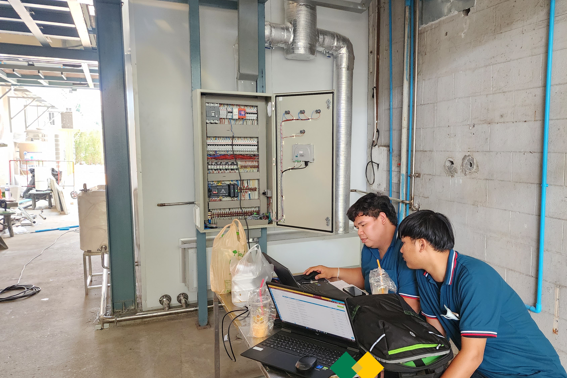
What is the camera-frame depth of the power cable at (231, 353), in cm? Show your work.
Edge pixels: (247, 307), (233, 361)
Physical span across the view ≈ 26.0 cm
Apparent span = √((247 − 233)² + (361 − 307)²) = 56 px
Focal length ≈ 450 px
Distance = focal length × physical span ÷ apparent span = 450 × 26.0 ÷ 56 = 208.9 cm
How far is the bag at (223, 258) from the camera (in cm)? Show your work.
Edge pixels: (240, 222), (211, 290)
Physical span across the view ≈ 40.7 cm
Apparent span = √((240 − 211)² + (290 − 222)²) = 74 px
Distance = focal length × physical span ÷ apparent span = 450 × 40.7 ÷ 74 = 247.5 cm
